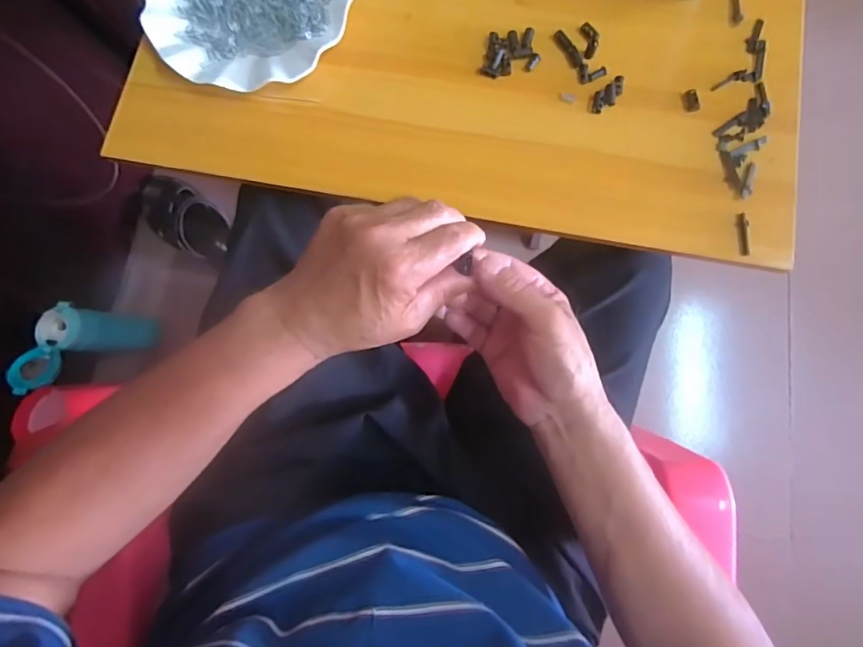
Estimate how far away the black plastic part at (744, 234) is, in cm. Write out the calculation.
Edge pixels: (743, 212), (744, 256)
True span ≈ 3.6 cm
Span in pixels = sqrt((744 - 743)^2 + (256 - 212)^2) = 44 px
Focal length ≈ 510 px
Distance from the camera = focal length * true span / span in pixels = 510 * 3.6 / 44 = 41.7 cm
